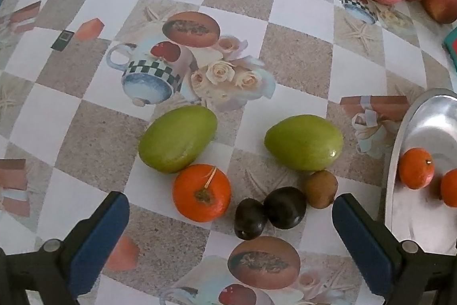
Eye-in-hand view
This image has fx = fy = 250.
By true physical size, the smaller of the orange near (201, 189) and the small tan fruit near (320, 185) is the small tan fruit.
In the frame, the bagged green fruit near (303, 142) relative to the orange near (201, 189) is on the right.
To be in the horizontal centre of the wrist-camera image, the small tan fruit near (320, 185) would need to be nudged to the left.
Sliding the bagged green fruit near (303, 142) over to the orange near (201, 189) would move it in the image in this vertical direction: down.
